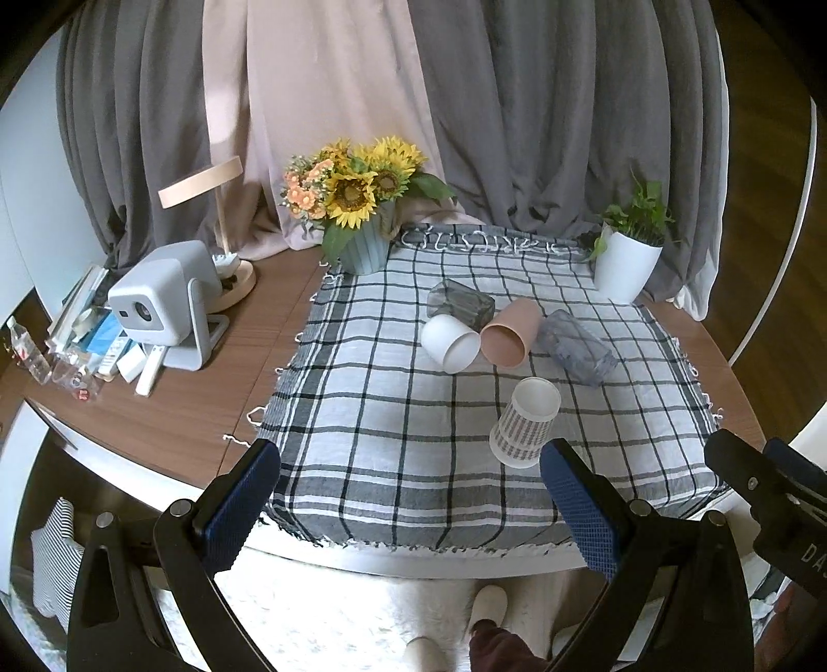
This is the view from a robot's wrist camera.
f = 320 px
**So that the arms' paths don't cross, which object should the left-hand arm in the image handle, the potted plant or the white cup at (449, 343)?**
the white cup

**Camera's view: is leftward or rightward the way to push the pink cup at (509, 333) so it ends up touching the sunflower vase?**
leftward

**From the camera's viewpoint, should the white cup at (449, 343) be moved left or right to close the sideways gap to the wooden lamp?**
left

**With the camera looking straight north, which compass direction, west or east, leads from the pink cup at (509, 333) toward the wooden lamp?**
west

